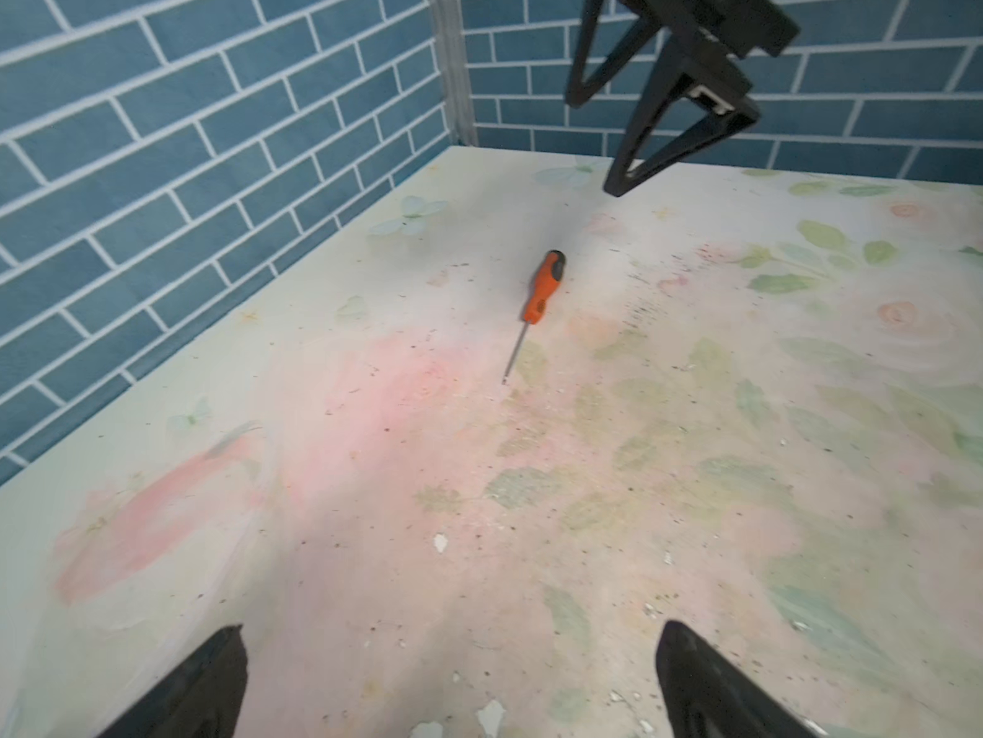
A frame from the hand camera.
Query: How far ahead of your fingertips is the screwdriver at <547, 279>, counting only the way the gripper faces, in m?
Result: About 0.333 metres.
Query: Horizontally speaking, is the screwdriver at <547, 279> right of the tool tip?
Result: Yes.
